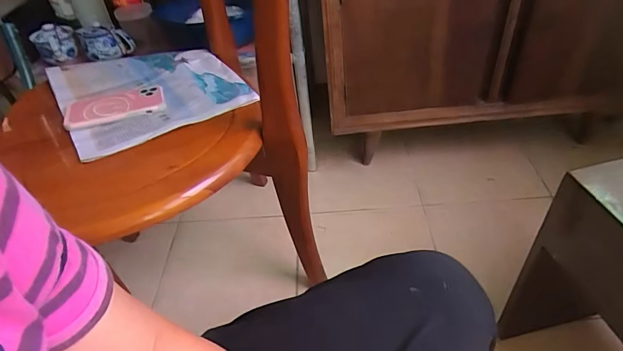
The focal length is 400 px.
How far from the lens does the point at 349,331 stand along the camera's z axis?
1.068ft

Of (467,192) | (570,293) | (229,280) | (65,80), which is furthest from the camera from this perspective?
(467,192)

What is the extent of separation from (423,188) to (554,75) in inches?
14.50

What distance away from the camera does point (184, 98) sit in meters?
0.66

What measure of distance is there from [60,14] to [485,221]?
1170mm

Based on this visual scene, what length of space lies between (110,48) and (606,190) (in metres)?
0.97

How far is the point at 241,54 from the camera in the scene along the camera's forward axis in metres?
0.88

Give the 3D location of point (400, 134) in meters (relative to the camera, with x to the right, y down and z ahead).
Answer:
(0.241, -0.110, 1.072)

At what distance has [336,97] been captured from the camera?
0.89 meters

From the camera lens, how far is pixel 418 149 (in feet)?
3.55

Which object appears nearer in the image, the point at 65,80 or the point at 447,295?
the point at 447,295

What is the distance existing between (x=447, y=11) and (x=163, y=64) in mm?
552

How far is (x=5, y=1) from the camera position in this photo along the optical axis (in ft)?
3.44

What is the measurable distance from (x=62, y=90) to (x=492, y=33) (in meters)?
0.82

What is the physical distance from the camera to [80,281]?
243 mm

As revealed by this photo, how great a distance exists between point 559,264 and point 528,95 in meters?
0.52

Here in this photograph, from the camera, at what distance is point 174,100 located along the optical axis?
640 mm

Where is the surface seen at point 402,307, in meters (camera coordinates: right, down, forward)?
(0.073, 0.106, 0.320)

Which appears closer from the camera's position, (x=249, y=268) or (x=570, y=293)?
(x=570, y=293)

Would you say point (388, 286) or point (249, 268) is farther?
point (249, 268)

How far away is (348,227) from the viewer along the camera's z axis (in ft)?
3.14

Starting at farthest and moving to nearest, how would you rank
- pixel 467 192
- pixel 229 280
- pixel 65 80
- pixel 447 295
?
1. pixel 467 192
2. pixel 229 280
3. pixel 65 80
4. pixel 447 295

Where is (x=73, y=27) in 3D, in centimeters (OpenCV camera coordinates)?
(-60.8, -37.9, 101.8)
